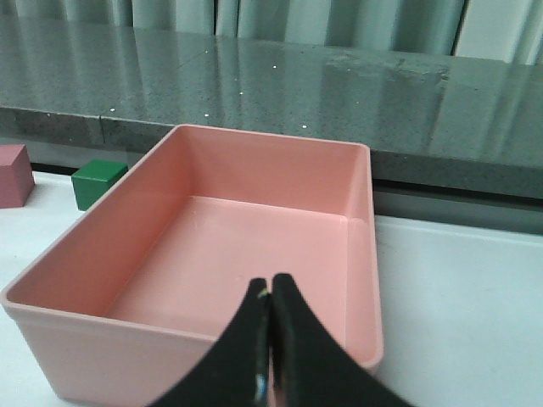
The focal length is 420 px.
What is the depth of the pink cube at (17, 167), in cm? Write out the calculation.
Physical span: about 8.0 cm
Edges: (17, 144), (17, 206)
Apparent span = 206 - 144 = 62 px
Depth = focal length * physical span / apparent span = 420 * 8.0 / 62 = 54.2 cm
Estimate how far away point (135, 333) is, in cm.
25.2
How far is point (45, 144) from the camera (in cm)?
58.8
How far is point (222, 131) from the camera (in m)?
0.519
